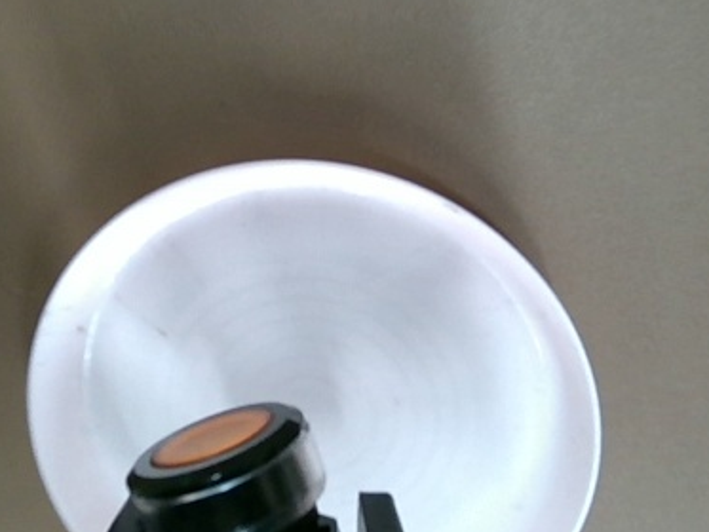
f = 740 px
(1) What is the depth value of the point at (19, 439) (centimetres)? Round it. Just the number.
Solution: 27
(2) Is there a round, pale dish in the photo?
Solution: Yes, there is
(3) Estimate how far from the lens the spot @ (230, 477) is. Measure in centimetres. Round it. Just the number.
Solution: 12
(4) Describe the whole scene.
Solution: A round white plate or shallow bowl rests on a plain brownish surface. In front of it, at the bottom of the photo, is a black and silver cylindrical part with an orange disc on its end, next to a small dark piece. The picture is slightly blurry, and a soft shadow falls around the dish's upper rim.
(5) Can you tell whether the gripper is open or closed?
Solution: Not clearly from this view
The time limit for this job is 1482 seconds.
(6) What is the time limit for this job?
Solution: The time limit is 1482 seconds.
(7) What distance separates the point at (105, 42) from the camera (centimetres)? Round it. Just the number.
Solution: 22
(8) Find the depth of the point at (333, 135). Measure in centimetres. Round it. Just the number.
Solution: 22
